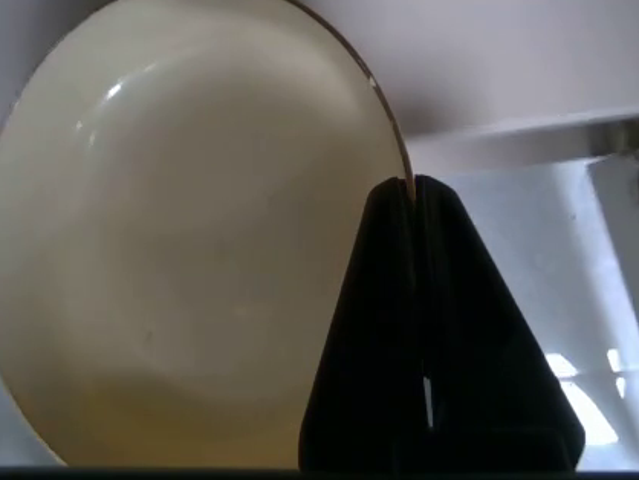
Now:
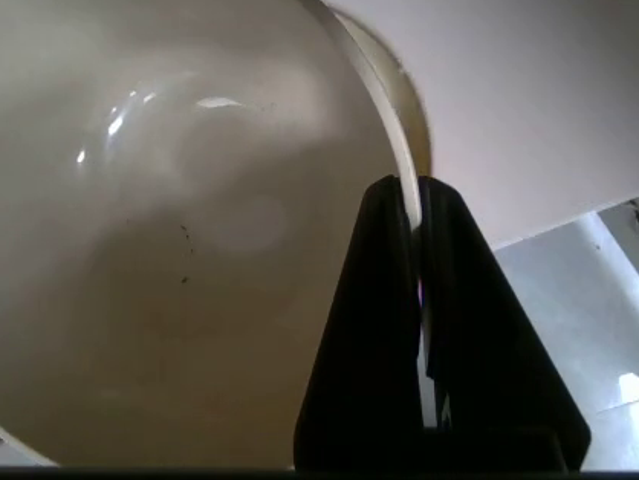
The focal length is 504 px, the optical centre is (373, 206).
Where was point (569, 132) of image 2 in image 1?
[635, 21]
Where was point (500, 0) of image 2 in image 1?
out of view
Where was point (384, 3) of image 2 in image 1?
out of view
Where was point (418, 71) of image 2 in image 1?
out of view
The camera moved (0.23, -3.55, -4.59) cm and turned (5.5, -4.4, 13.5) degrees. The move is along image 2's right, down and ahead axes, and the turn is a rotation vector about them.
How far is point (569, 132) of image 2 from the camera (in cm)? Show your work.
In image 1: (635, 21)
Lens distortion: small
Corrected for the turn = (635, 21) rotated by (-5.5, 4.4, -13.5) degrees = (629, 8)
Disparity in y = 8 - 132 = -124 px
Pixels from centre = 8 - 206 = -198 px
Depth = (focal length * move down - pixels from centre * move ahead) / disparity = (504 * (-3.55) - (-198) * (-4.59)) / (-124) = (-1789.2 - 908.82) / (-124) = -2698.02 / (-124) = 21.8 cm
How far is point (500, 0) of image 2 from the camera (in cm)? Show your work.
In image 1: out of view, so can't triangulate
Depth by eye: about 21.9 cm
